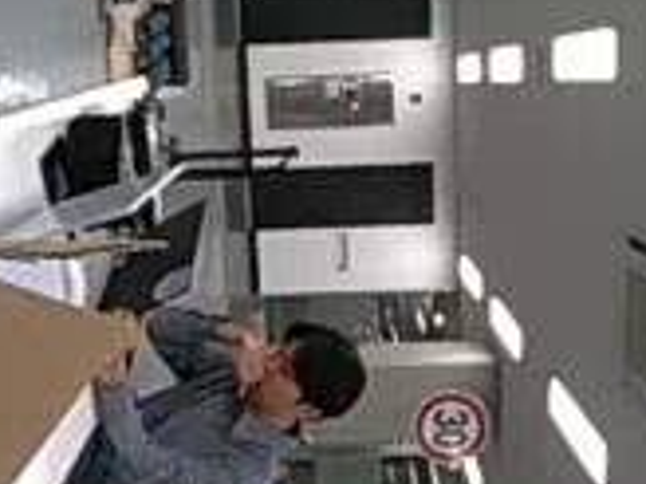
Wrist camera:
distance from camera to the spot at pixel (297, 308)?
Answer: 1071.3cm
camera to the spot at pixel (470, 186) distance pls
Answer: 906.2cm
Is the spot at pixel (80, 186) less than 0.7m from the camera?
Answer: no
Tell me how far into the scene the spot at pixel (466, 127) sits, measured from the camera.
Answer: 911.7cm
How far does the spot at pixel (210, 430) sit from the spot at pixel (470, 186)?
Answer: 753.2cm
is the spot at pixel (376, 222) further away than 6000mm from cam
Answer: yes
